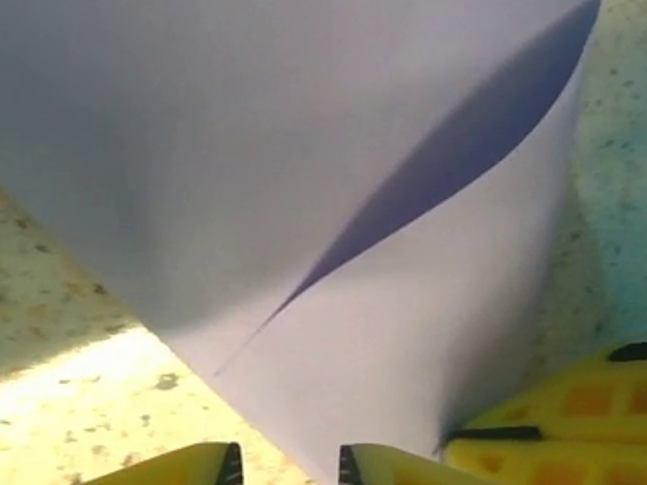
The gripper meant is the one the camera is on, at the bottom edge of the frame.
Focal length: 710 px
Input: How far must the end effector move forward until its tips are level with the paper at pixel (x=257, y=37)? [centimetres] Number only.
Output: 4.5
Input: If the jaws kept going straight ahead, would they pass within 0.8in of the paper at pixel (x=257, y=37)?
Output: nope
